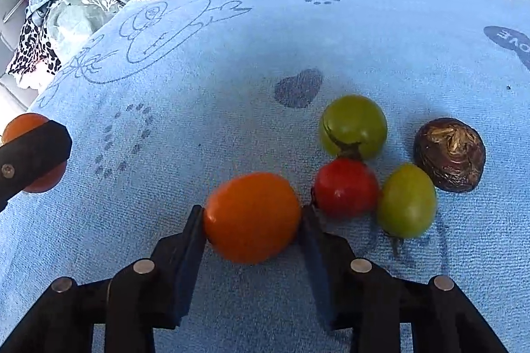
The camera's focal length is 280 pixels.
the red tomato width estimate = 29 mm.
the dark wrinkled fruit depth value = 106 mm.
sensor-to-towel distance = 197 mm.
